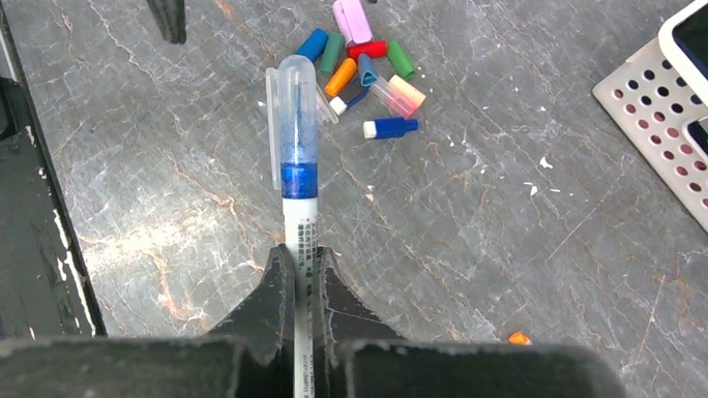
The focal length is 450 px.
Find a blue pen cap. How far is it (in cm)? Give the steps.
Location: (296, 74)
Endpoints: (295, 56), (300, 198)
Size in pixels = √((300 - 295)² + (198 - 56)²) = 142 px
Actual size ≈ 4.4 cm
Distance = focal length × actual size / size in pixels = 450 × 4.4 / 142 = 13.9 cm
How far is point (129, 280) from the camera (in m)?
0.314
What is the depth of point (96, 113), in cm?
33.8
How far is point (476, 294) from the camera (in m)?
0.326
